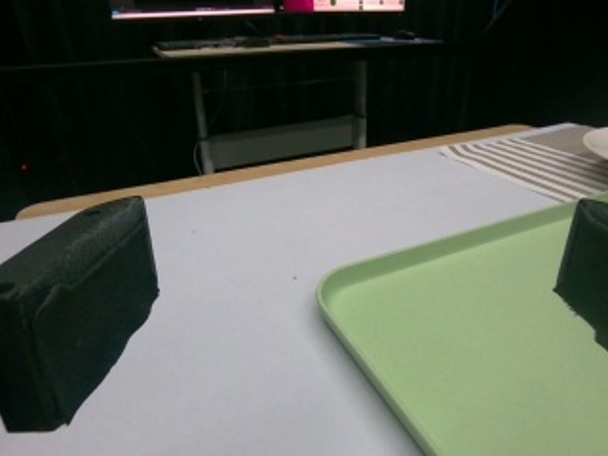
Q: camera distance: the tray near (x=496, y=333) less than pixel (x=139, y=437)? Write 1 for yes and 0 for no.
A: 0
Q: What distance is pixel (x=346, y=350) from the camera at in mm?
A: 238
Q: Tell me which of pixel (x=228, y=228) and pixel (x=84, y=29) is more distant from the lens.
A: pixel (x=84, y=29)
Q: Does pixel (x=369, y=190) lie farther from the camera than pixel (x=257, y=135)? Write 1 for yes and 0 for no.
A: 0
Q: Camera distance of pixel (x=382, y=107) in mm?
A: 1969
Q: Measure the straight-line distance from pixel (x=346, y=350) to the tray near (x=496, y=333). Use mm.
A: 89
